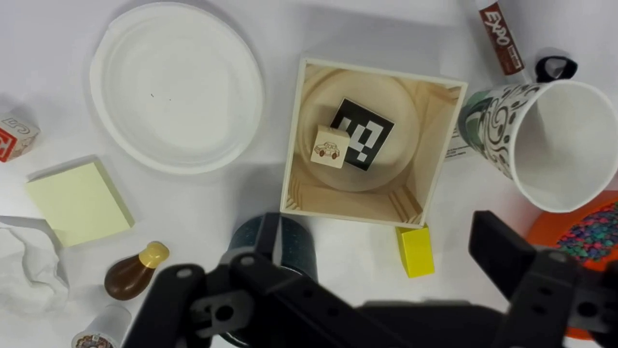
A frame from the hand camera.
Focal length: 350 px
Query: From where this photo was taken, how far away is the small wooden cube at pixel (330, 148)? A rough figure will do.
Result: Looks like 32 centimetres.
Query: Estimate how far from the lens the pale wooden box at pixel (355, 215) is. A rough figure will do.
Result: It's 33 centimetres away.
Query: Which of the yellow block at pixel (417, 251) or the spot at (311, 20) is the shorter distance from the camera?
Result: That would be the spot at (311, 20).
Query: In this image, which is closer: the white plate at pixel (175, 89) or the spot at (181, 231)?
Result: It's the white plate at pixel (175, 89).
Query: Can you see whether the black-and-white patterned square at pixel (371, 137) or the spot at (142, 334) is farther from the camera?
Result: Probably the black-and-white patterned square at pixel (371, 137).
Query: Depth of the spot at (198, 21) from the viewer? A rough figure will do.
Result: It's about 30 centimetres away.
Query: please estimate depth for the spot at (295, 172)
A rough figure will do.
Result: The spot at (295, 172) sits about 35 centimetres away.
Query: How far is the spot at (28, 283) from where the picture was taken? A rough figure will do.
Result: 39 centimetres.
